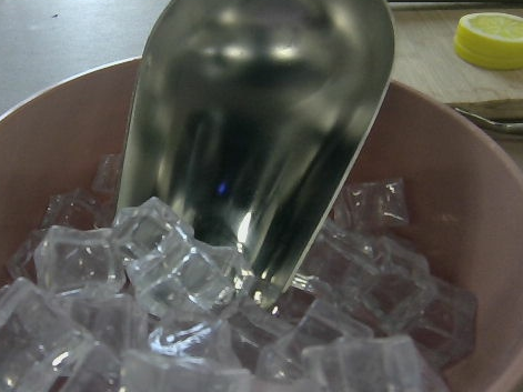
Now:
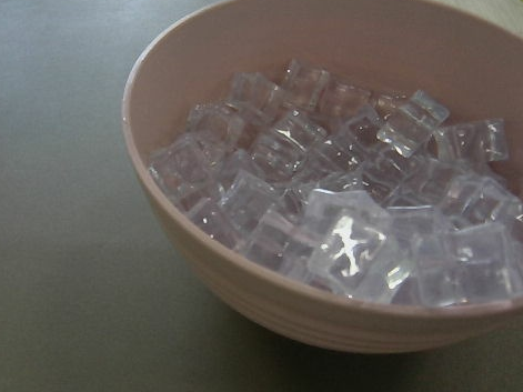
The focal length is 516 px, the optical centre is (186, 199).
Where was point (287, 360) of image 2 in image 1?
out of view
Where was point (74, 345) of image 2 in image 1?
out of view
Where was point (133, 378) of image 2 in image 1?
out of view
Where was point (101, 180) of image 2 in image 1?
out of view
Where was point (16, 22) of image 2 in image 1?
out of view
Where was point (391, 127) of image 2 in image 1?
hidden
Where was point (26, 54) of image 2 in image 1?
out of view
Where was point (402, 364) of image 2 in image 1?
out of view
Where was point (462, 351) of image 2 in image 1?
out of view
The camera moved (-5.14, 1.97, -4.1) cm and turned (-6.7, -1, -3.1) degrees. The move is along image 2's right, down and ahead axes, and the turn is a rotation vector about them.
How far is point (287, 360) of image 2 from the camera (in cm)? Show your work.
Match in image 1: out of view, so can't triangulate
Estimated depth ~ 23.7 cm
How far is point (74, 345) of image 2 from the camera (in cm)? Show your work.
Match in image 1: out of view, so can't triangulate
Estimated depth ~ 24.4 cm
